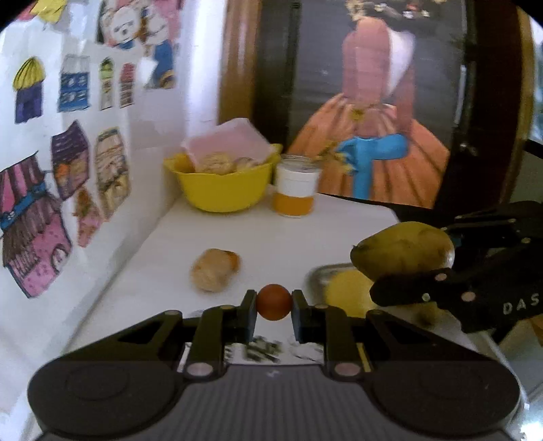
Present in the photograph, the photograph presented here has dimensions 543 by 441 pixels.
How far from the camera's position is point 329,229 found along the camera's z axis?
0.447 meters

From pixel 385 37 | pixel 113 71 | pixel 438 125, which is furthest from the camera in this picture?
pixel 438 125

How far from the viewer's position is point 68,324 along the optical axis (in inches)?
7.23

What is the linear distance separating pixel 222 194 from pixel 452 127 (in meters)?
0.837

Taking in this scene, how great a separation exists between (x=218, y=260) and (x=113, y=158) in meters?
0.181

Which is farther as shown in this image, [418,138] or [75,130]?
[418,138]

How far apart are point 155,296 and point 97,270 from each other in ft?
0.254

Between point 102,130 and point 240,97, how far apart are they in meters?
0.347

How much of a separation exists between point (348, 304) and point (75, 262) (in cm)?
28.1

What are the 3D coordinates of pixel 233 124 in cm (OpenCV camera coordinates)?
(-7.7, -21.4, 45.1)

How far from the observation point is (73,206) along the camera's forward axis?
0.181 meters

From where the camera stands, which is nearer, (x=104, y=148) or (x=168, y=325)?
(x=168, y=325)

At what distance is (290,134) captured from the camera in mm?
733

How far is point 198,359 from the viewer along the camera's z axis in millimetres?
65

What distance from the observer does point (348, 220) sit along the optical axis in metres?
0.483

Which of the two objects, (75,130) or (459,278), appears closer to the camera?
(459,278)

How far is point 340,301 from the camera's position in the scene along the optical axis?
249 mm

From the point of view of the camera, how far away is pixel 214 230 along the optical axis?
0.409 m

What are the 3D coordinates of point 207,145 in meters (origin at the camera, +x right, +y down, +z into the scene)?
(-0.113, -0.153, 0.401)

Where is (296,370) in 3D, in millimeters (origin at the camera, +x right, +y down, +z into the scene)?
(6, 35, 57)

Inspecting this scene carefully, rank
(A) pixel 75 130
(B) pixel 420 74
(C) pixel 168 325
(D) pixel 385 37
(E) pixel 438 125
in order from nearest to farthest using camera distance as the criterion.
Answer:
(C) pixel 168 325 → (A) pixel 75 130 → (D) pixel 385 37 → (B) pixel 420 74 → (E) pixel 438 125

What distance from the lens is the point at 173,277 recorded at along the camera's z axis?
0.991 feet

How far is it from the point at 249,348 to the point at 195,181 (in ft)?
0.896
